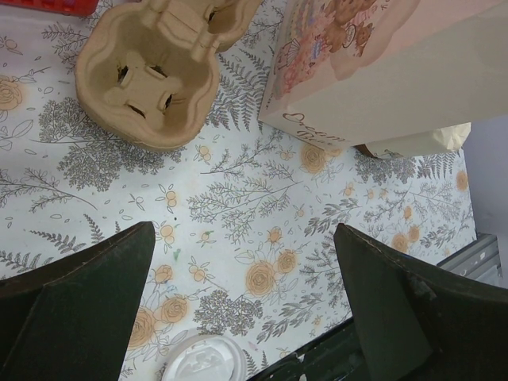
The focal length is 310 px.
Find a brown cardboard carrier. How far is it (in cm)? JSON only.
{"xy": [147, 67], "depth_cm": 28.5}
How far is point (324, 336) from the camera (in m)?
0.42
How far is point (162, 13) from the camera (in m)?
0.26
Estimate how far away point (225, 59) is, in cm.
35.6
